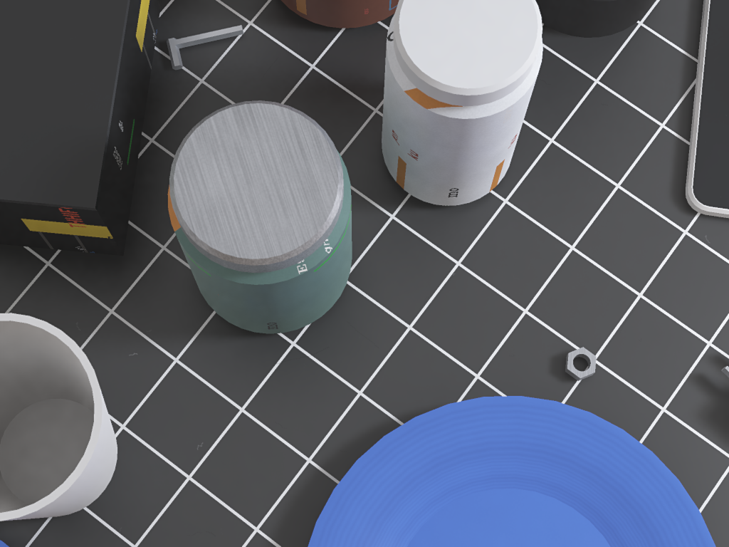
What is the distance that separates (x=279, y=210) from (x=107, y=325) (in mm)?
144

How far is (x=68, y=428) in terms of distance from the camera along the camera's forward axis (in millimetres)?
630

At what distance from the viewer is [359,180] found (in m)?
0.666

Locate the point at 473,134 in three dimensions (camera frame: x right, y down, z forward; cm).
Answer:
(4.5, -5.7, 56.8)

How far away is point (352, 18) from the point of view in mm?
671

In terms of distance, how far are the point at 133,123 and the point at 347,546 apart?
219 mm

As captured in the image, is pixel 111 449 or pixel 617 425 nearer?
pixel 111 449

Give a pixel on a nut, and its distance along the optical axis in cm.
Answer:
(583, 355), 63.9 cm

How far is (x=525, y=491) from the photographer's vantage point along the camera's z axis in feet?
2.044

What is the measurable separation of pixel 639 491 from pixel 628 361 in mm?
63

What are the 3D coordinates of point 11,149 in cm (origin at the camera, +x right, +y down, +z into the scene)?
(-15.2, -5.3, 59.5)

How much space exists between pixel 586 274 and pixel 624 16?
128 millimetres

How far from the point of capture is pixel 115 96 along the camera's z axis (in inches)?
23.76

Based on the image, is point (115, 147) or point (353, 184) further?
point (353, 184)

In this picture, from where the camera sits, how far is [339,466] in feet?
2.066

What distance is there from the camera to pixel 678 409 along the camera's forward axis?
0.637m

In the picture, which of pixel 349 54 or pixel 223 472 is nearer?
pixel 223 472

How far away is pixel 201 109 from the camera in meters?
0.676
